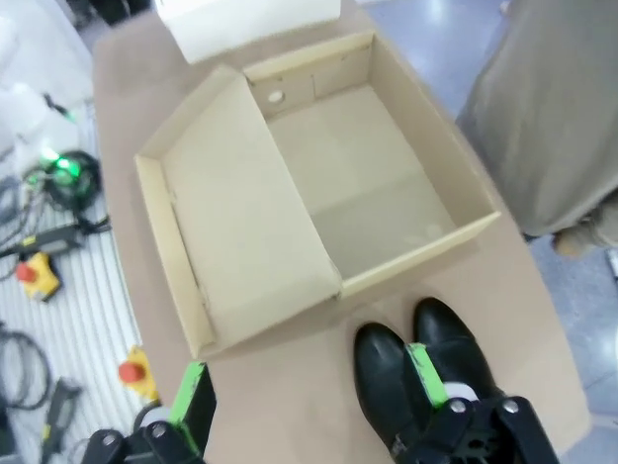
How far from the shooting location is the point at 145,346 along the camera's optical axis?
46.5 centimetres

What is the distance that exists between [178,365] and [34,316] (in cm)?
40.0

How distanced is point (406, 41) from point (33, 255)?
5.891 feet

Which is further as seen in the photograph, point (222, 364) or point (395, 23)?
point (395, 23)

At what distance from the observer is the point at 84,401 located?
1.650 feet

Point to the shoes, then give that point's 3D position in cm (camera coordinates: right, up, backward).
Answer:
[380, 379], at (8.1, -16.4, -37.6)

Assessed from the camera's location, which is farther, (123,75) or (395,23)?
(395,23)

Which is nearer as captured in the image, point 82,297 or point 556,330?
point 556,330

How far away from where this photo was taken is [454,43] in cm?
156.7

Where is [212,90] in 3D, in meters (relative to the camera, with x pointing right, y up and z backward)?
(-0.131, 0.195, -0.458)

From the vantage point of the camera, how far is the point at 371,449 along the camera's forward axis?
1.343 ft

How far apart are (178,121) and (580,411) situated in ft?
2.348

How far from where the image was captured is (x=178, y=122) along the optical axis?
1.602 ft

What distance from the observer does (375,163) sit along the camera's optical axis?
0.518m

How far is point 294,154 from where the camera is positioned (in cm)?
54.8

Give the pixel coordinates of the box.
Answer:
(378, 178)

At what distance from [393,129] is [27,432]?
2.957ft

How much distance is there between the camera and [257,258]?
1.361 feet

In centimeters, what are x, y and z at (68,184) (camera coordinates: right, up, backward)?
(-48.7, 10.1, -61.9)
